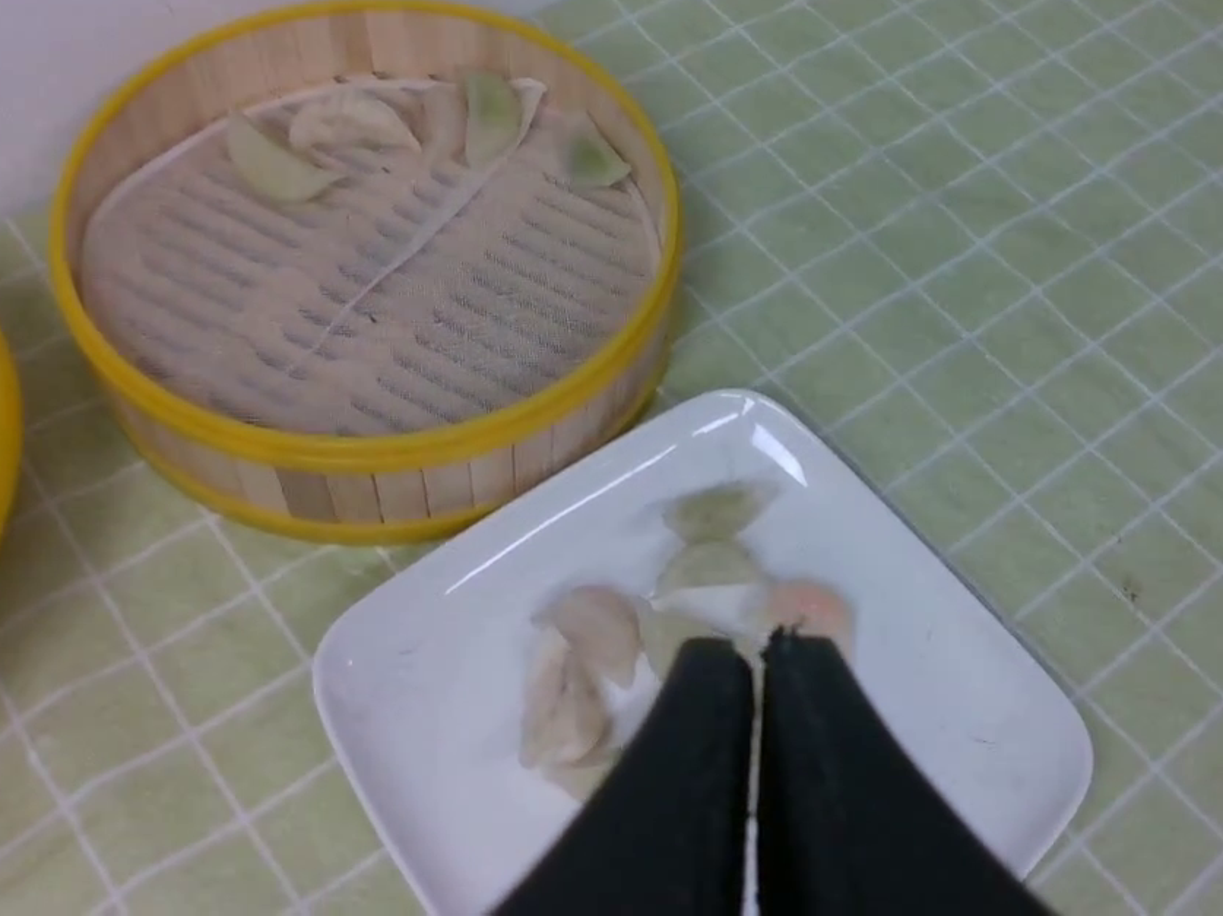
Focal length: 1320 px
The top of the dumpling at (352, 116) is 4.7 cm above the work surface.
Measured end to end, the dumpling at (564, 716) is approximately 4.9 cm.
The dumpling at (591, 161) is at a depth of 62.6 cm.
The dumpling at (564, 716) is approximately 2.8 cm in width.
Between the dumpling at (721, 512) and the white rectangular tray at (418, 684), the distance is 14.2 cm.
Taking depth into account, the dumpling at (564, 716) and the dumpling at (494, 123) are 28.5 cm apart.
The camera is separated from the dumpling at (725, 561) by 54.9 cm.
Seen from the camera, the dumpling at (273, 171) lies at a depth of 59.8 cm.
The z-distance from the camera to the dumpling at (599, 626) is 52.5 cm.
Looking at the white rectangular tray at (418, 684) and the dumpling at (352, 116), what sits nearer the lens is the white rectangular tray.
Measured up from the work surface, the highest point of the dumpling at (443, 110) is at 4.6 cm.
